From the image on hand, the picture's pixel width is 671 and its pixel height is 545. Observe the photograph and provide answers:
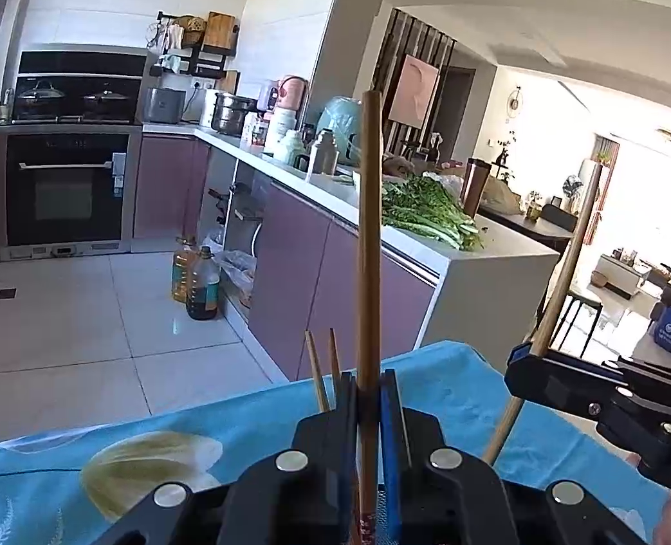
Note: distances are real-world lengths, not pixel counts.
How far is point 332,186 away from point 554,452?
95.7 centimetres

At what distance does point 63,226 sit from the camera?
1.865 meters

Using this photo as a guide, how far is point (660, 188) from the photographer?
395.2 cm

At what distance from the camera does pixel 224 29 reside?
230.6cm

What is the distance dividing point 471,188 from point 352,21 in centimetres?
109.9

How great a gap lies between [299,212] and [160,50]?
1.896 metres

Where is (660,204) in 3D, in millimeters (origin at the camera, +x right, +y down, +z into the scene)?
(4353, -958, 3968)

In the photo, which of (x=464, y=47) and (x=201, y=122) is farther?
(x=464, y=47)

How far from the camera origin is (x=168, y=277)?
2072 millimetres

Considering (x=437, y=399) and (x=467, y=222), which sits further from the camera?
(x=467, y=222)

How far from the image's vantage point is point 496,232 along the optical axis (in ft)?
3.726

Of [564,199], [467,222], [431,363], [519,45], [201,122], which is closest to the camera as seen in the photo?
[431,363]

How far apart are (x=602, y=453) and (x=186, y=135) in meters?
2.305

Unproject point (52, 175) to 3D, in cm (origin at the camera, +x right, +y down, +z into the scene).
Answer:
(-155.2, -52.8, 170.9)

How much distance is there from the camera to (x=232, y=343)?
168.2cm

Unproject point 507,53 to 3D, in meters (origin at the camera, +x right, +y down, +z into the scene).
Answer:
(1.995, -2.640, 3.892)

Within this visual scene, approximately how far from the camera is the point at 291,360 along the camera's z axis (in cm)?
134.5

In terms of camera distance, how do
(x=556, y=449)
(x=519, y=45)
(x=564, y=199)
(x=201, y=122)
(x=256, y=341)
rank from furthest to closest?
1. (x=564, y=199)
2. (x=519, y=45)
3. (x=201, y=122)
4. (x=256, y=341)
5. (x=556, y=449)

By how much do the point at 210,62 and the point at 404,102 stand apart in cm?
191.2

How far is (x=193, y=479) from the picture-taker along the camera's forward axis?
0.289 metres

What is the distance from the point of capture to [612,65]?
9.191 feet

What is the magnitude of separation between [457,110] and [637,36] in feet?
7.519

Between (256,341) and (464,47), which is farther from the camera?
(464,47)
